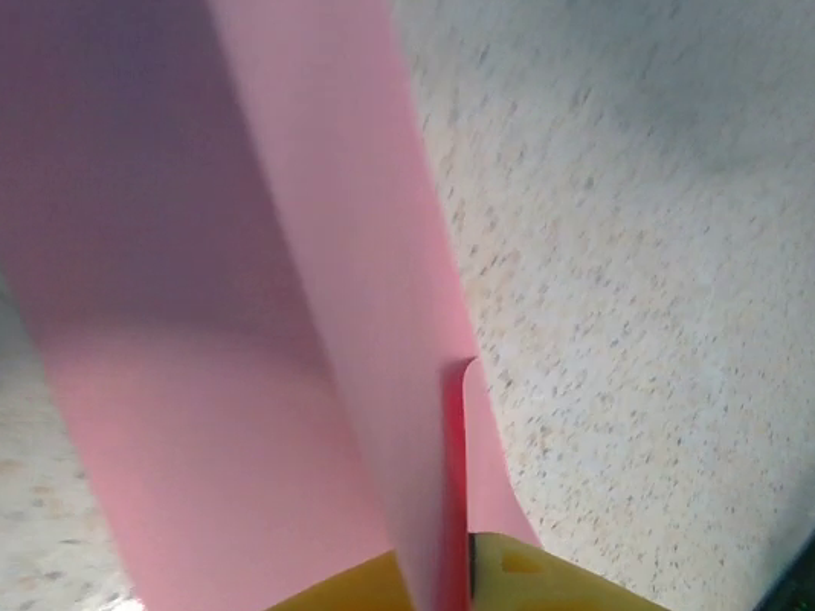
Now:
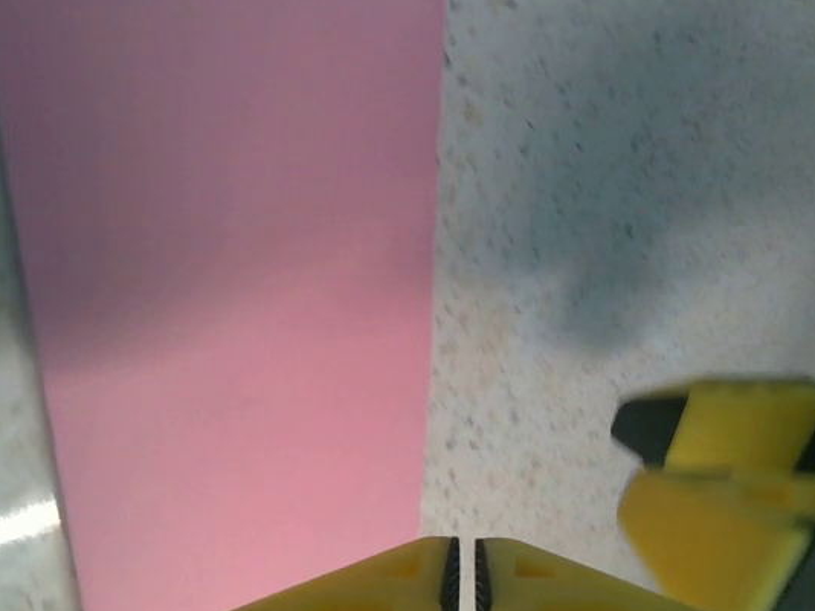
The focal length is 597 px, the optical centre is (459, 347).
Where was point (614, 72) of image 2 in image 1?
[533, 36]
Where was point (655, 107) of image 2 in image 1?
[588, 65]
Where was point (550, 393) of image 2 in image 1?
[543, 355]
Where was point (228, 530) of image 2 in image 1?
[221, 501]
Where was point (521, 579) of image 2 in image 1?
on the gripper
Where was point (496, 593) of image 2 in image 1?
on the gripper
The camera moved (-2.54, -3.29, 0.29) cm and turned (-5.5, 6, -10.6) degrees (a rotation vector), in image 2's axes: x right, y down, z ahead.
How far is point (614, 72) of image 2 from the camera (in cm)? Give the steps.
Same point in image 1: (533, 36)
Lens distortion: small
Corrected for the turn = (533, 36) rotated by (5.5, -6, 10.6) degrees = (536, -22)
Shift in y = -22 - 72 = -94 px
Pixels from centre = -22 - 347 = -369 px
Depth = (focal length * move down - pixels from centre * move ahead) / shift = (597 * (-3.29) - (-369) * 0.29) / (-94) = (-1964.13 - (-107.01)) / (-94) = -1857.12 / (-94) = 19.8 cm
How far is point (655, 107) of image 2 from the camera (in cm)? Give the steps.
Same point in image 1: (588, 65)
Lens distortion: small
Corrected for the turn = (588, 65) rotated by (5.5, -6, 10.6) degrees = (585, 23)
Shift in y = 23 - 107 = -84 px
Pixels from centre = 23 - 347 = -324 px
Depth = (focal length * move down - pixels from centre * move ahead) / shift = (597 * (-3.29) - (-324) * 0.29) / (-84) = (-1964.13 - (-93.96)) / (-84) = -1870.17 / (-84) = 22.3 cm
